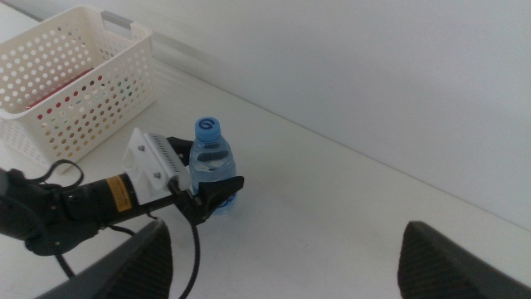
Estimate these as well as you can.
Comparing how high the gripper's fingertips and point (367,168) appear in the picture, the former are lower.
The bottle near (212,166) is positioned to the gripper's left.
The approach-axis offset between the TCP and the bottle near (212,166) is 34.7 centimetres.
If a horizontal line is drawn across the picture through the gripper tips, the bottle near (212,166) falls above it.
